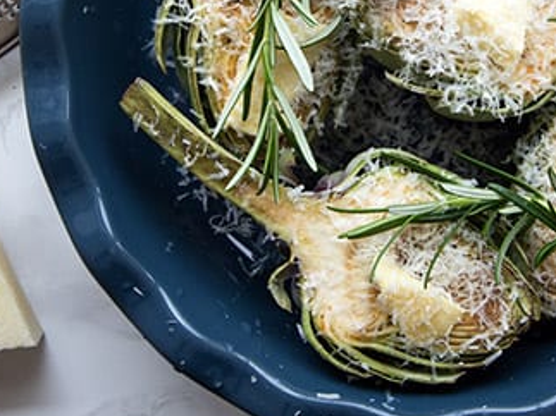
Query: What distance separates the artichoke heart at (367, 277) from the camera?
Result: About 0.629 m.
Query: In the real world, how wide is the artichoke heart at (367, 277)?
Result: About 0.068 m.
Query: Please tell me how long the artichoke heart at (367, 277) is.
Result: About 0.144 m.
